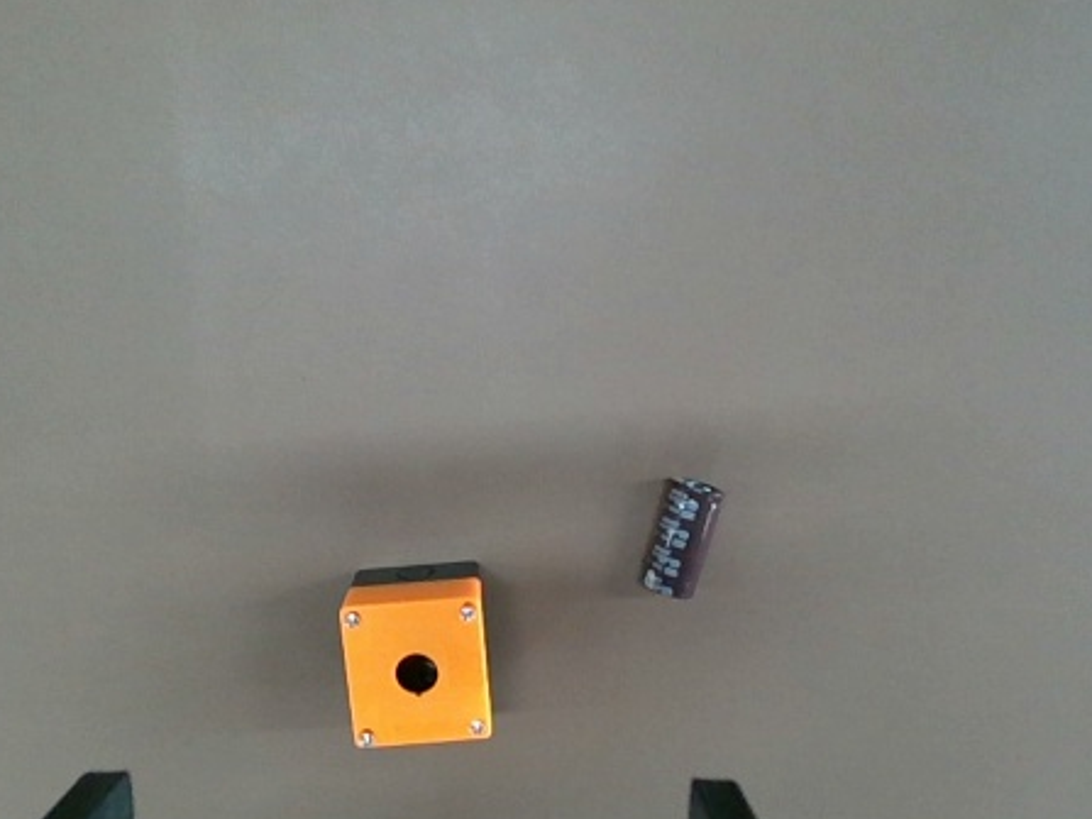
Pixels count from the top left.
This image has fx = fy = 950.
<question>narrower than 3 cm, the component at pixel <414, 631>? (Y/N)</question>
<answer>N.</answer>
